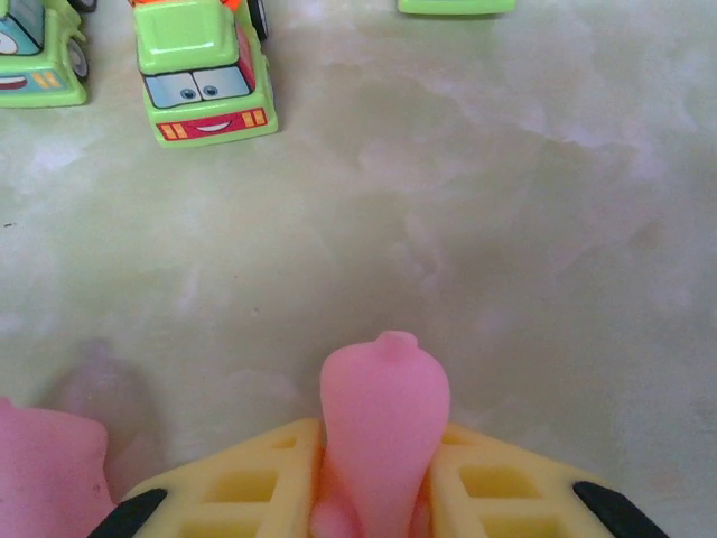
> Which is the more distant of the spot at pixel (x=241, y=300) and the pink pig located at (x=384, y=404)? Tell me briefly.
Looks like the spot at pixel (x=241, y=300).
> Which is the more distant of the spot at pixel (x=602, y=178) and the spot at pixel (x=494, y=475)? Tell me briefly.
Looks like the spot at pixel (x=602, y=178).
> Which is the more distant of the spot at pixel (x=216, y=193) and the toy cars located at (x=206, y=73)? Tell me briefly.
Looks like the spot at pixel (x=216, y=193).
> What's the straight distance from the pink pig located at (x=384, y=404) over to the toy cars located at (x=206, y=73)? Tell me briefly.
About 8 cm apart.
